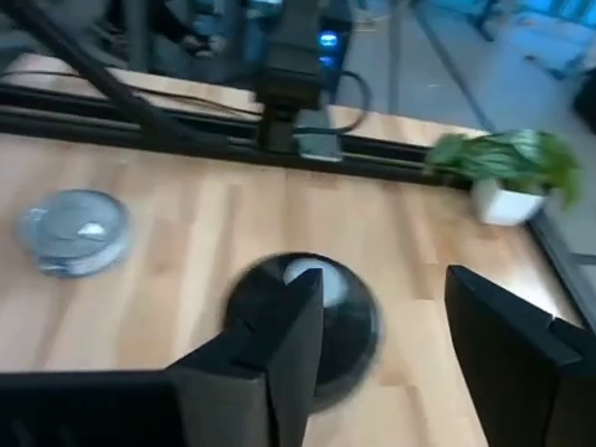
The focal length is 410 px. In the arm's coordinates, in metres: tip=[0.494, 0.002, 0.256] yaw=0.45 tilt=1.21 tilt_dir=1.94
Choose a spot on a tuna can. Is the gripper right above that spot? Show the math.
Tuna can: pixel (73, 229)
Spot straight below the gripper: below the image
Offset right in the image ≈ -0.225 m
Offset up in the image ≈ 0.196 m
Image right, in the arm's axes = (cos(yaw), sin(yaw)) = (cos(0.45), sin(0.45)) = (0.900, 0.435)
Image up, in the arm's axes = (-sin(yaw), cos(yaw)) = (-0.435, 0.900)
Move = offset right × image right + offset up × image up = -0.225 × (0.900, 0.435) + 0.196 × (-0.435, 0.900) = (-0.288, 0.079) m
Goal = tip + move = (0.494, 0.002) + (-0.288, 0.079) = (0.206, 0.081) m
Distance to move = √((-0.288)² + 0.079²) = 0.299 m
Lined up (within 0.02 m)? 0.299 ≥ 0.02, so no
